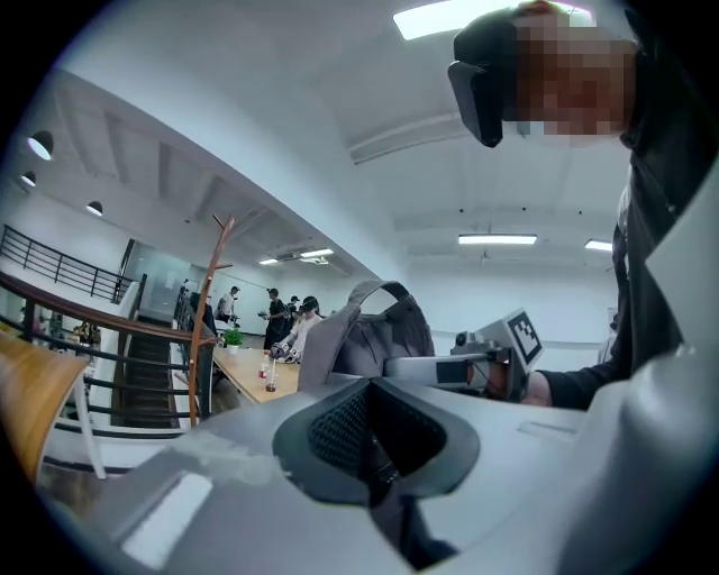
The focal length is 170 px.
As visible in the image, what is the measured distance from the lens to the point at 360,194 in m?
2.327

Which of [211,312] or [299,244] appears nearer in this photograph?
[211,312]

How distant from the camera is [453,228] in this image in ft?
9.906

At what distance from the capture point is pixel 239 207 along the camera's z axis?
3.578 meters

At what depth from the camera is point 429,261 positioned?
4.216 metres

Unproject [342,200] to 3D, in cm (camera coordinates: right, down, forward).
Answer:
(-26.5, -114.5, 201.3)

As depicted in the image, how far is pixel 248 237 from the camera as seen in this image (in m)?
5.012

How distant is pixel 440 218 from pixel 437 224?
129mm

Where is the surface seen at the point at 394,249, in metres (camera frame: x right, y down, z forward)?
(0.669, -0.839, 3.463)

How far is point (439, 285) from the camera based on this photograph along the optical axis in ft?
13.040

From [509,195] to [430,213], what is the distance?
141.5 cm

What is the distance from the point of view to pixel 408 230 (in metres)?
3.321

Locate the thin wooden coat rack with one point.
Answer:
(198, 323)

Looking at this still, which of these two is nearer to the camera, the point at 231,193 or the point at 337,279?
the point at 231,193

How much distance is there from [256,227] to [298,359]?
13.980 ft

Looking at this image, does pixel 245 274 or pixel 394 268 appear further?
pixel 245 274

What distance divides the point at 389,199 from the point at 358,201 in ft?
2.702

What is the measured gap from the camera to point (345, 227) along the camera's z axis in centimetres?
209.1
